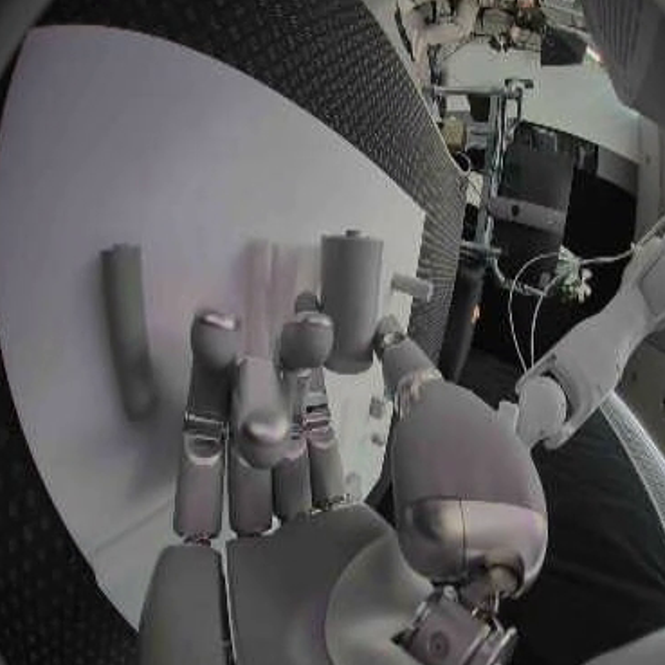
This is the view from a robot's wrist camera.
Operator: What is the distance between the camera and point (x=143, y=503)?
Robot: 8.7 cm
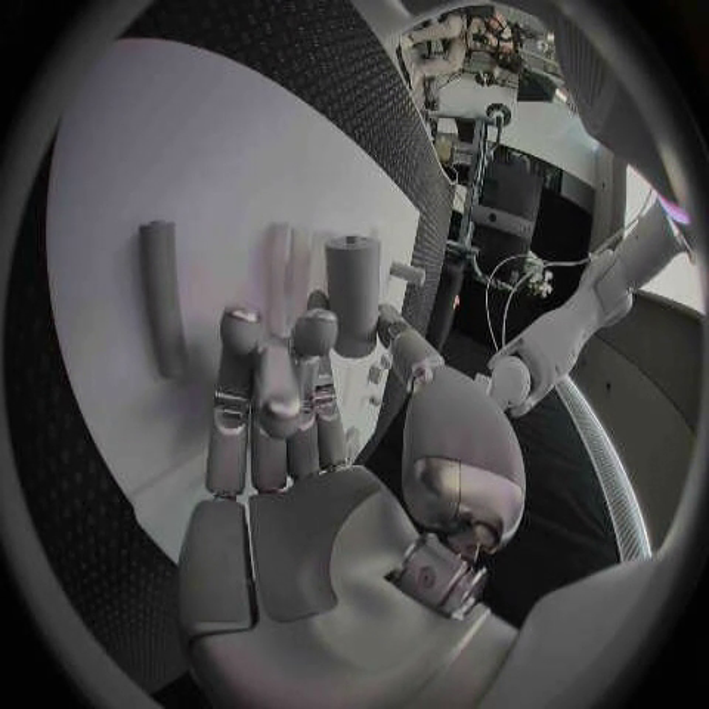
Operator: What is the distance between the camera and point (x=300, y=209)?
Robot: 11.2 cm
